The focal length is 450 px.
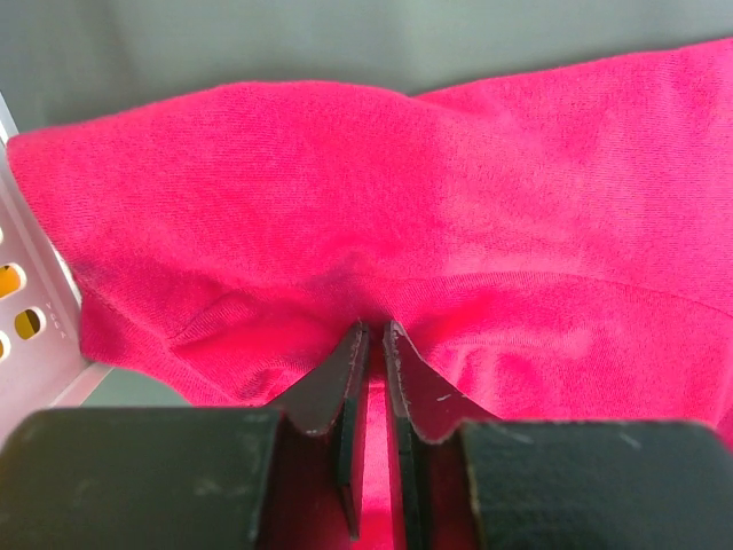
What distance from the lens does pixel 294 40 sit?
0.407ft

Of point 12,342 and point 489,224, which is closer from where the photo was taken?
point 12,342

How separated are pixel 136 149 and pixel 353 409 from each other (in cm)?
8.3

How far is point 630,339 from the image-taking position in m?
0.160

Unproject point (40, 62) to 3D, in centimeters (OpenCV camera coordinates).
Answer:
(-8.9, -5.7, 11.9)

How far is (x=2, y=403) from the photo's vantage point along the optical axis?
100 mm

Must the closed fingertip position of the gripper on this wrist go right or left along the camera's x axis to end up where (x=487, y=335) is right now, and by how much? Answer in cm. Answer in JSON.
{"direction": "right", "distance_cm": 3.7}

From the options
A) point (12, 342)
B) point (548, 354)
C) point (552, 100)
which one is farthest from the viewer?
point (548, 354)

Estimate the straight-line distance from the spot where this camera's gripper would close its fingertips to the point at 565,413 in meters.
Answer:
0.081

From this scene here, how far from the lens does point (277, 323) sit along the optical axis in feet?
0.458

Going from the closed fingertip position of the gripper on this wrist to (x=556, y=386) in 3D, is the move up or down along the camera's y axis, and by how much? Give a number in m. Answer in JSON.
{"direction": "down", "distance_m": 0.021}

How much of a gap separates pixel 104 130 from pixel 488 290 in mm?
118

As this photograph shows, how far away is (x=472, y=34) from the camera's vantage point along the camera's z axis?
0.129 metres

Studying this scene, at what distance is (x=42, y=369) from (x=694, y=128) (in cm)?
19.9

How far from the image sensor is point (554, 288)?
0.487ft

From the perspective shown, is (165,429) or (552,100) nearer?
(165,429)

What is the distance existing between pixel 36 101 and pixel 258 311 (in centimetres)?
8.4

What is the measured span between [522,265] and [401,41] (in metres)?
0.077

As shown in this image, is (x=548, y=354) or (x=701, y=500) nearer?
(x=701, y=500)

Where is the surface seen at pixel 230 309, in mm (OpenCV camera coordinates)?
(-42, 10, 133)

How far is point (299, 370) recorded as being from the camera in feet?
0.459

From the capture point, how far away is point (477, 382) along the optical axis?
0.511 feet

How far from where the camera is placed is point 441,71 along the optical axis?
0.131 metres

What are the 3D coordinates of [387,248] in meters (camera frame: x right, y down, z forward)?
(0.005, -0.008, 0.135)

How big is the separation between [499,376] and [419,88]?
99 mm

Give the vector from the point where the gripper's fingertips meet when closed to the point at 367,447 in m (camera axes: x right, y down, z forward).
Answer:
(-0.003, 0.042, 0.011)

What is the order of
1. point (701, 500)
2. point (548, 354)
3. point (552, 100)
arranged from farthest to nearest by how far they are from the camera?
point (548, 354), point (552, 100), point (701, 500)
